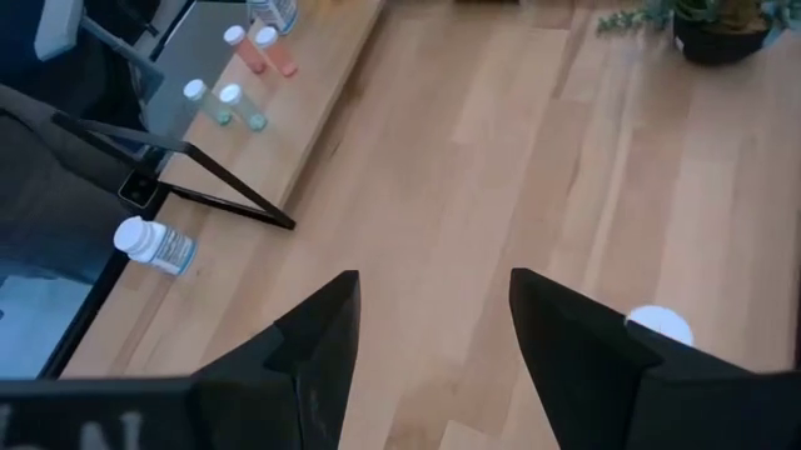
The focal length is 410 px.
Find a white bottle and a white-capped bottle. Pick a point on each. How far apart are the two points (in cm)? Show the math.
White bottle: at (154, 244), depth ~ 46.5 cm
White-capped bottle: at (234, 99), depth ~ 46.2 cm
Offset across the image ~ 19.2 cm
Depth offset = 46.5 - 46.2 = 0.3 cm
Total distance = sqrt(offset across the image**2 + depth offset**2) = sqrt(19.2**2 + 0.3**2) = 19.2 cm
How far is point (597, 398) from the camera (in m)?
0.068
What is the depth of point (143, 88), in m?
1.298
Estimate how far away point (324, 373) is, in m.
0.073
